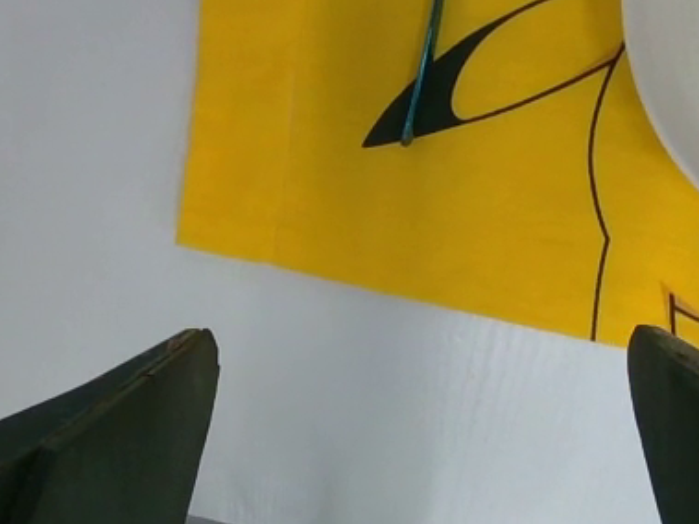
### Where along the depth axis is point (x=609, y=473), counting from the camera? Measure in meters.
0.307 meters

### Where along the depth axis is point (x=447, y=216), counting from the camera? Measure in meters.
0.289 meters

### Where along the depth axis is point (x=690, y=213), counting from the camera? Measure in meters.
0.263 meters

### Where along the depth axis is point (x=39, y=436), counting from the camera? Measure in meters.
0.094 meters

### Where along the depth axis is point (x=353, y=392), counting from the camera? Measure in meters.
0.327 meters

### Where along the depth axis is point (x=235, y=146), counting from the camera? Measure in meters.
0.304 meters

### Range to point (x=415, y=172)? Measure in meters.
0.287 meters

